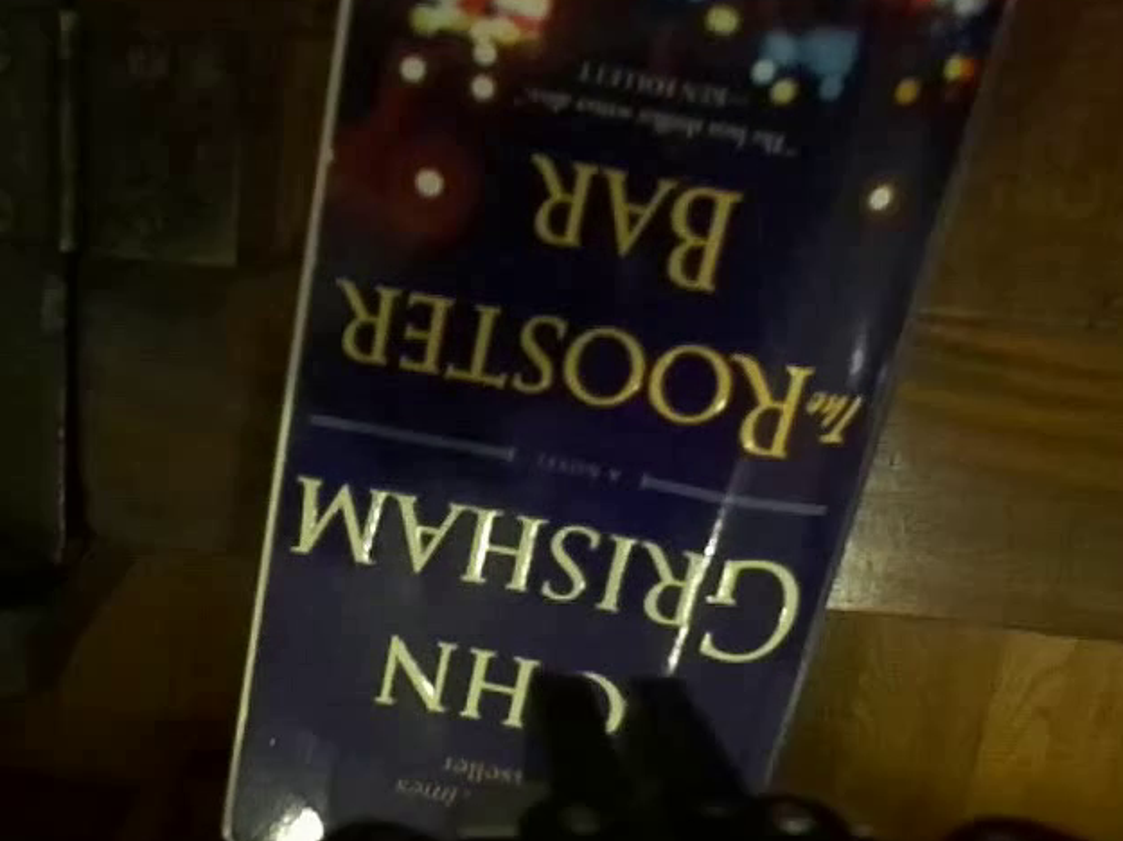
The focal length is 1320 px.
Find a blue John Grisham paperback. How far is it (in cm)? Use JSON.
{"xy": [645, 126], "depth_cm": 21.4}
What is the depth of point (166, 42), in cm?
23.8
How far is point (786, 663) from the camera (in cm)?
24.5
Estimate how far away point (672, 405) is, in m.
0.227
